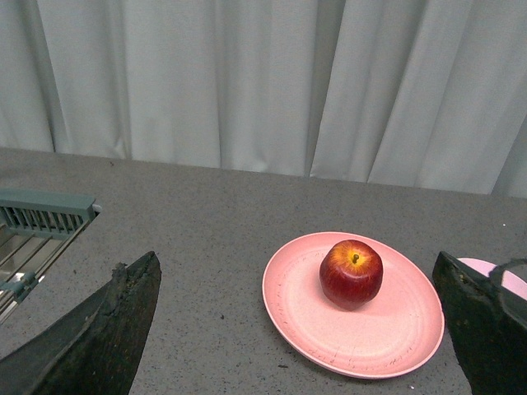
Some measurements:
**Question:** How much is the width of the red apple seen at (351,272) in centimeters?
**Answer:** ~8.3 cm

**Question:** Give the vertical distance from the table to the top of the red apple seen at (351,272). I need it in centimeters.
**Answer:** ~8.1 cm

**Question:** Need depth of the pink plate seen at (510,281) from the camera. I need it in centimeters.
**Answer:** ~43.7 cm

